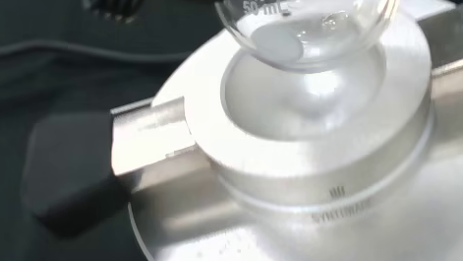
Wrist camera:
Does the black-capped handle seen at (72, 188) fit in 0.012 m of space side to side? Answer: No.
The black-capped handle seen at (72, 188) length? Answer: 0.042 m.
